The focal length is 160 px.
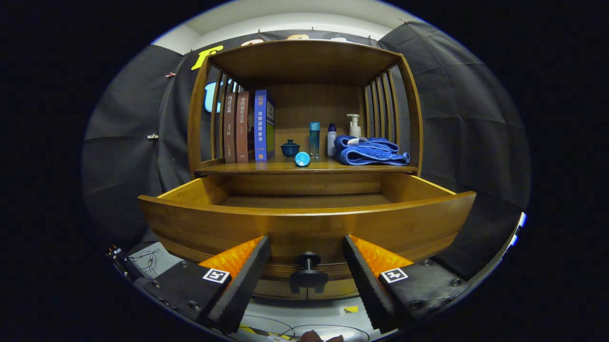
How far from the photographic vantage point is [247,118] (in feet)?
1.419

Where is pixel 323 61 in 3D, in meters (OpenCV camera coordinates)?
(0.049, -0.420, 0.359)

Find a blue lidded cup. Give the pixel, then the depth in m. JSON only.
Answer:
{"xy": [289, 148], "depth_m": 0.520}

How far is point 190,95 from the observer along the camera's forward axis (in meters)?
0.762

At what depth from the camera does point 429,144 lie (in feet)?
2.298

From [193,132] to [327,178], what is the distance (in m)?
0.382

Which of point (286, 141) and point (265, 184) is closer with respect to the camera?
point (265, 184)

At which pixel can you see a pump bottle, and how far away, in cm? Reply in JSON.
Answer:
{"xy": [354, 126], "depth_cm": 53.1}

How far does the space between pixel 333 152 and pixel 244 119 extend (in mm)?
333

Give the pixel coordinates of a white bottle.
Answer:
(331, 140)

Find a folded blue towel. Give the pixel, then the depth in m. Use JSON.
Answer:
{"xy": [368, 152], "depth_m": 0.340}

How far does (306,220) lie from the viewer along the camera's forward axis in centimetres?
14.2

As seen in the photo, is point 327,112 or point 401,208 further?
point 327,112

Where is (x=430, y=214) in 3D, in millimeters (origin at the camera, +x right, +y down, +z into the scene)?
(154, 55, 147)

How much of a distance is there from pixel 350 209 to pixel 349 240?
0.035 m

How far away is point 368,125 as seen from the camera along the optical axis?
0.590m

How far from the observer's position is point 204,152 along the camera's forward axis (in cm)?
87.7

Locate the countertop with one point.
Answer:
(266, 166)

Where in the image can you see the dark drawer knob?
[308, 260]

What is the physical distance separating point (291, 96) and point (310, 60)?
0.786 feet

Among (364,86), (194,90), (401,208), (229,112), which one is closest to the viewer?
(401,208)

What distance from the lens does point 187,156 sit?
0.890 meters

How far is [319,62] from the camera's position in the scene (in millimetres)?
364
